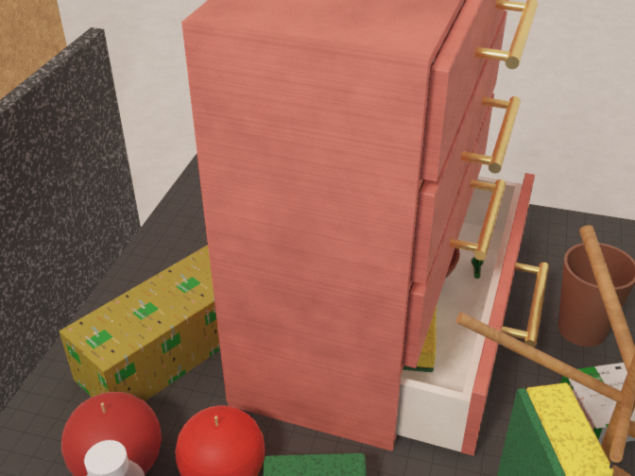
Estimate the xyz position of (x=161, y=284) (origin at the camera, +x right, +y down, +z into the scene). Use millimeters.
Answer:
(-160, 48, 795)

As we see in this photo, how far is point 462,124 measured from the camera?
0.624 metres

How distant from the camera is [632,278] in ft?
2.560

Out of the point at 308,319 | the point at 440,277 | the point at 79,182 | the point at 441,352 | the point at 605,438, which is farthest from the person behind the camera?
the point at 79,182

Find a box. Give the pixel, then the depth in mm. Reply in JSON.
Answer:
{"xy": [146, 332], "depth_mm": 741}

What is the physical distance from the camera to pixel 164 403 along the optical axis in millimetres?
765

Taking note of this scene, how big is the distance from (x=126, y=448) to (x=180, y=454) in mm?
45

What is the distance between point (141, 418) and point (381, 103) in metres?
0.351

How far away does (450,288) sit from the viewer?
87.8 centimetres

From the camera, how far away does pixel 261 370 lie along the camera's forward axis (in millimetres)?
711

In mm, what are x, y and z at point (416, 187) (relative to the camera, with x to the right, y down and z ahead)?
(68, -35, 532)

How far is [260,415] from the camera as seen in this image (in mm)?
753

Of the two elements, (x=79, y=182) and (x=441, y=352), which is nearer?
(x=441, y=352)

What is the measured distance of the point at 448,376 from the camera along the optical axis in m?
0.775

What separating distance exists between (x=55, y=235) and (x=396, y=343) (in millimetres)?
574

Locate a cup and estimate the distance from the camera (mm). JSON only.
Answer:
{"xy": [585, 297], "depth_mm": 773}

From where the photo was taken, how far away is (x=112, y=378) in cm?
71.6

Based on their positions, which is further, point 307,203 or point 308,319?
point 308,319

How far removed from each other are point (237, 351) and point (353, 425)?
12.8 centimetres
